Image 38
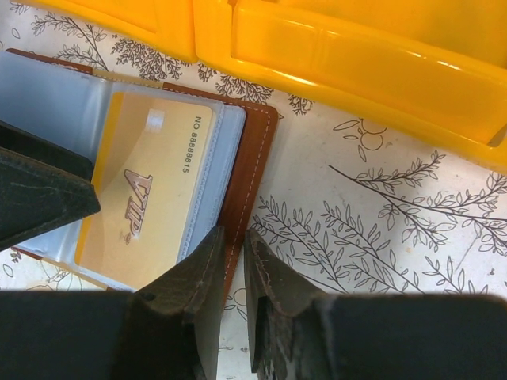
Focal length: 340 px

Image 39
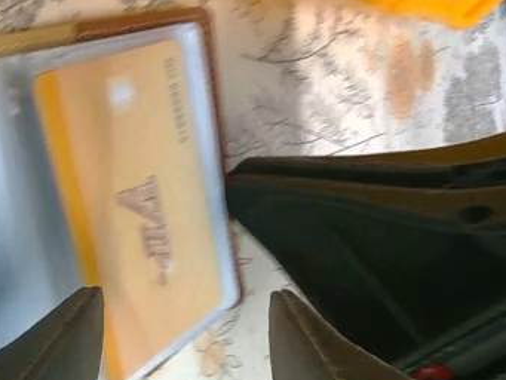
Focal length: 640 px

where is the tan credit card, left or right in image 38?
left
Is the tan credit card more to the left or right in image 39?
left
